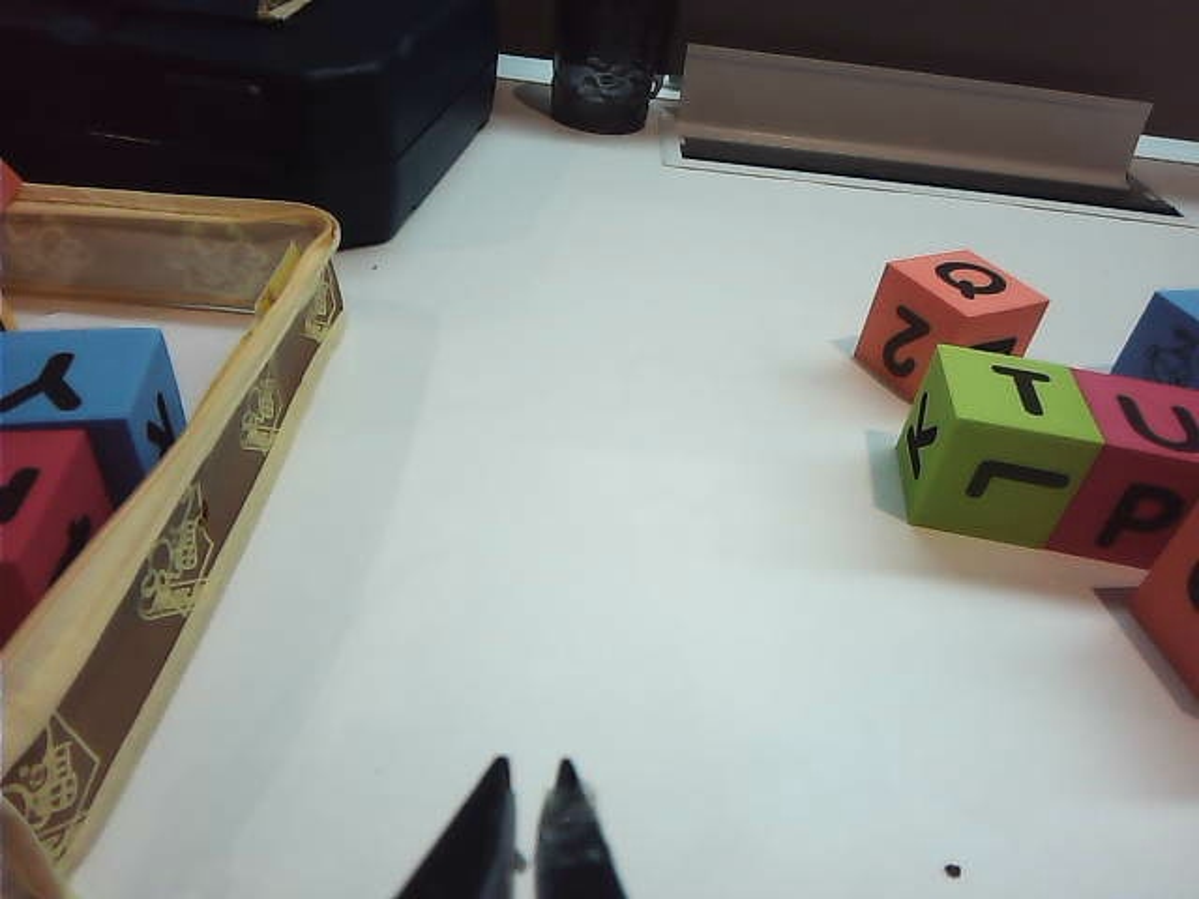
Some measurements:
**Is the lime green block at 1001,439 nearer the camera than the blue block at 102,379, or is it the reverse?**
blue block

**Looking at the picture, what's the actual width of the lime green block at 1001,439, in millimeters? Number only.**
68

